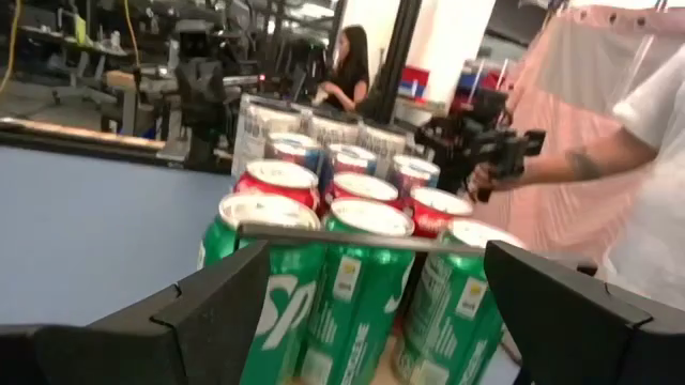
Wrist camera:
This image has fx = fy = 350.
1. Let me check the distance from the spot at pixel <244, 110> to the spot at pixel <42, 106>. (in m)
3.929 metres
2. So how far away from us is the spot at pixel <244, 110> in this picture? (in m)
0.355 metres
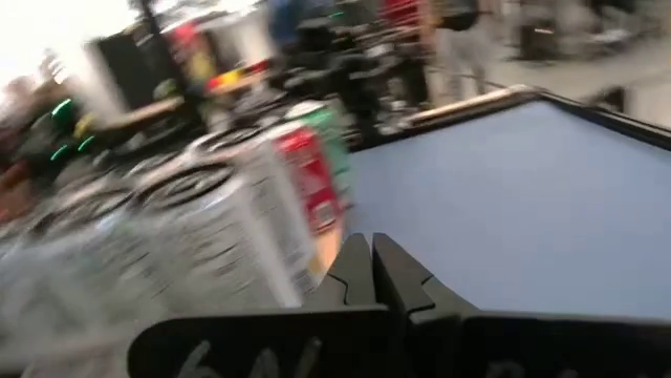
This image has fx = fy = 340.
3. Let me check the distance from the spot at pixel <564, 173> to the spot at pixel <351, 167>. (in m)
0.366 metres
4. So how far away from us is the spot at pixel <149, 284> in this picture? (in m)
0.180 metres
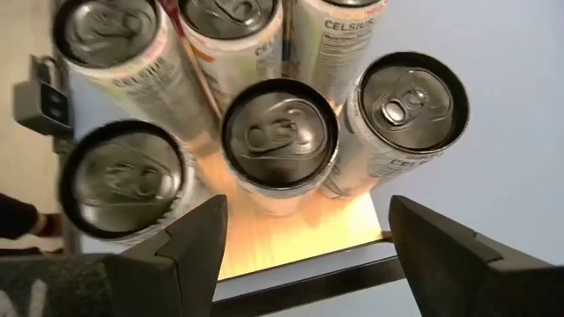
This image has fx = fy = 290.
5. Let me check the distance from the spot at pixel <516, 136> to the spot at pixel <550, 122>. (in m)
0.051 metres
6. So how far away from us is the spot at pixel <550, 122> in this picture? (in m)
0.362 metres
